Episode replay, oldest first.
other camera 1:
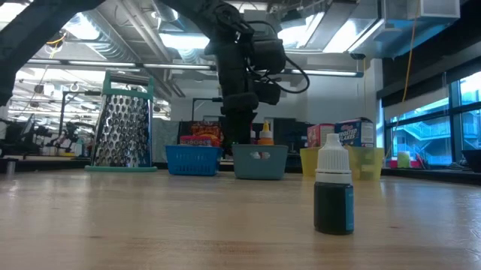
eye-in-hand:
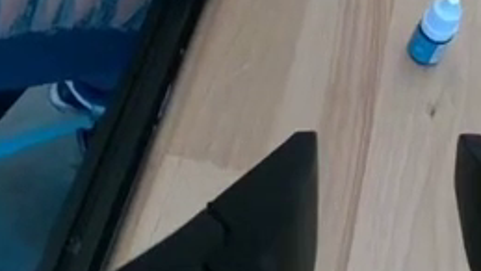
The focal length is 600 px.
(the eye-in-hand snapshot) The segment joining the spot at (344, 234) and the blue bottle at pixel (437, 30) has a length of 10.6 centimetres.
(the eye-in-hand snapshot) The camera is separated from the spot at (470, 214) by 9.4 centimetres.
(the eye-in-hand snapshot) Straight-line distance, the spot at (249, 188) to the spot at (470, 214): 3.7 centimetres.
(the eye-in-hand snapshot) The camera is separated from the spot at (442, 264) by 26.9 centimetres.
